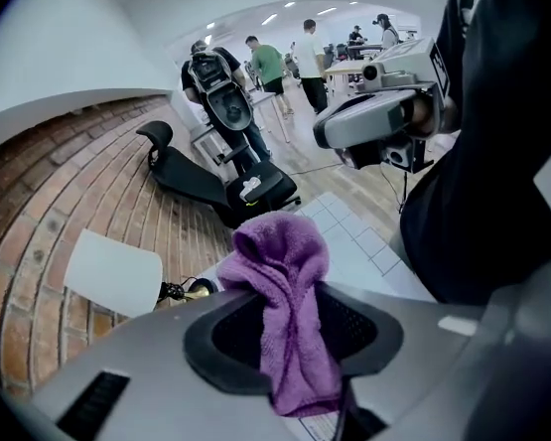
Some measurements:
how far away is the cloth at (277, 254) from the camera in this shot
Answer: Roughly 10.2 cm.
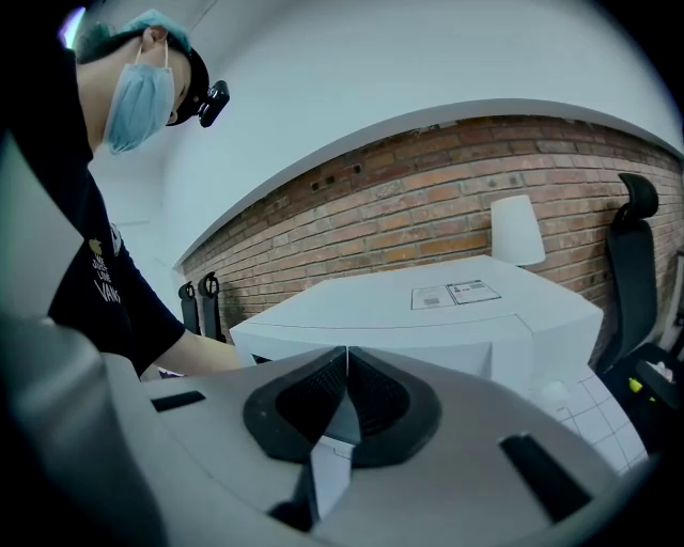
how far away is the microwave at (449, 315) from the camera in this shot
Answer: Roughly 12.6 cm.
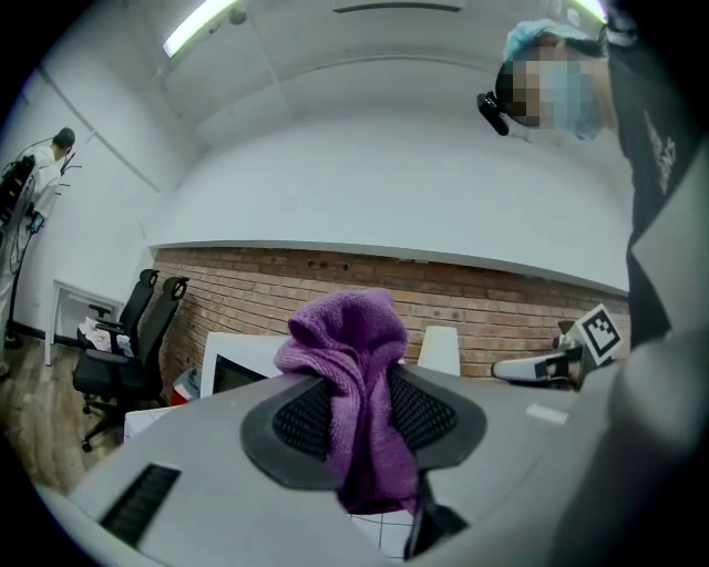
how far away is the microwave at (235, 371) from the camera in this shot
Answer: Roughly 25.6 cm.
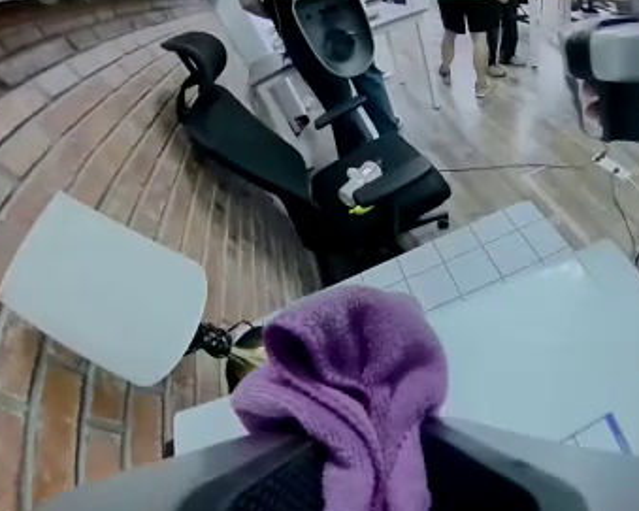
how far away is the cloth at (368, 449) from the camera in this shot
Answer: Roughly 7.6 cm.
